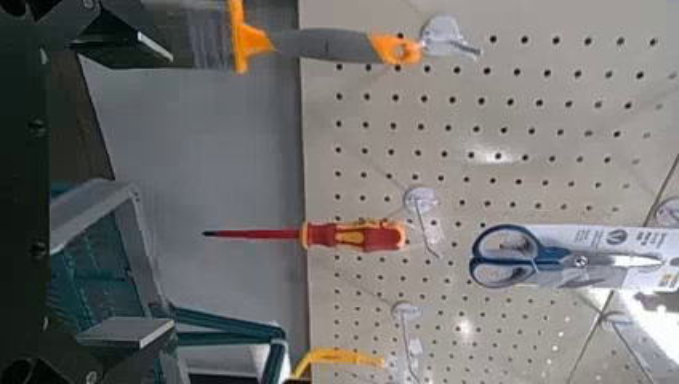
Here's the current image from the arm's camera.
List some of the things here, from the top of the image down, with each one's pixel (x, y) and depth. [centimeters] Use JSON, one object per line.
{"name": "white pegboard hook", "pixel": [442, 36], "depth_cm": 32.1}
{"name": "beige pegboard", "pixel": [567, 111], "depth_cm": 35.0}
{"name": "white pegboard hook", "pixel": [420, 200], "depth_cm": 40.2}
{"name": "red yellow screwdriver", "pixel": [365, 236], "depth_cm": 32.9}
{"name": "blue scissors", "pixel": [502, 268], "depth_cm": 34.2}
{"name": "white pegboard hook", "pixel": [402, 311], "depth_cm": 48.1}
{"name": "white pegboard hook", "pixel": [614, 319], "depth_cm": 46.7}
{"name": "yellow plastic tool", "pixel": [316, 356], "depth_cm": 42.0}

